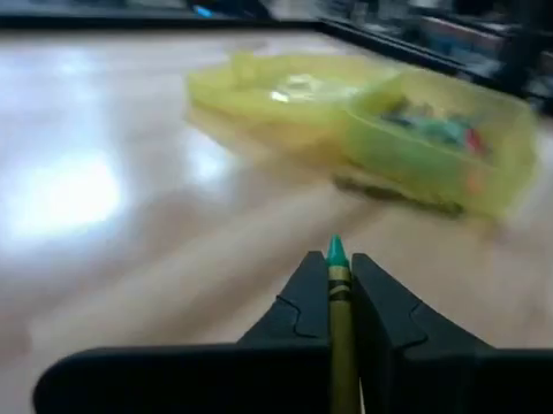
**depth from camera for the yellow-green crayon @ column 339, row 301
(in millimetres) Roughly is fine. Number only.**
86

**Give the 3D distance separating the spot at column 88, row 58 and the yellow-green crayon @ column 339, row 301. (in millimetres) Roughly is fine. Number only.**
385

**Under 170mm from the camera, the spot at column 500, row 156? Return a boolean.**
false

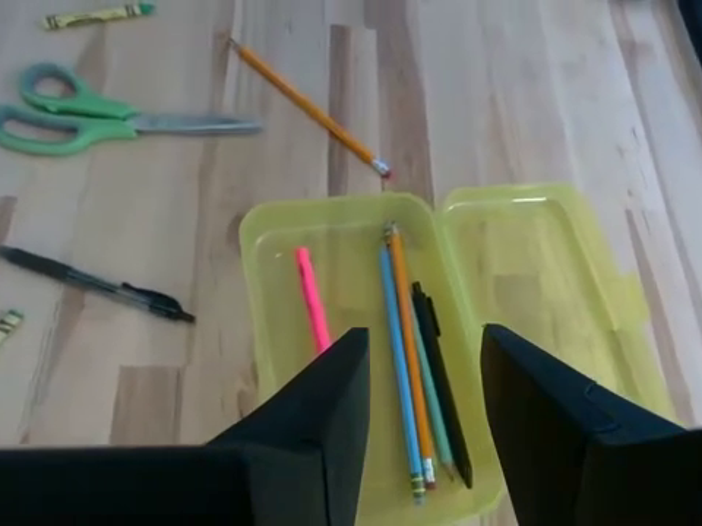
**depth from camera for the pink marker @ column 310, row 298
(in millimetres) Roughly is fine. Number only.**
330

**Give the 3D distance separating the spot at column 135, row 351 and the pink marker @ column 310, row 298. (in millimetres) Roughly is fine. Number only.**
119

**Under 200mm from the camera, the spot at column 135, row 351? Return a boolean.**
false

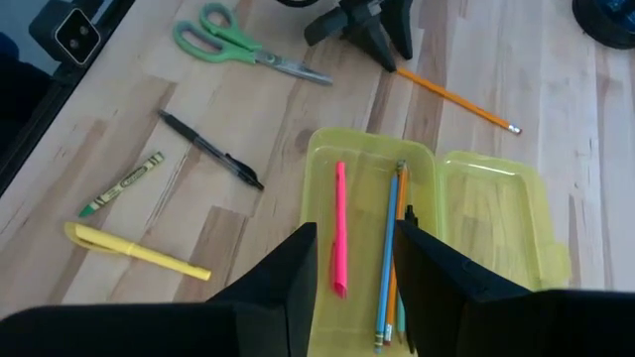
**depth from camera for the green-wrapped crayon @ column 122, row 185
(in millimetres) Roughly is fine. Number only.**
309

**Give the 3D distance separating the green-wrapped crayon @ column 122, row 185 and the supply box @ column 362, row 160. (in millimetres) Roughly is fine. Number only.**
246

**Under 400mm from the camera, the yellow marker @ column 134, row 251? Return a boolean.**
true

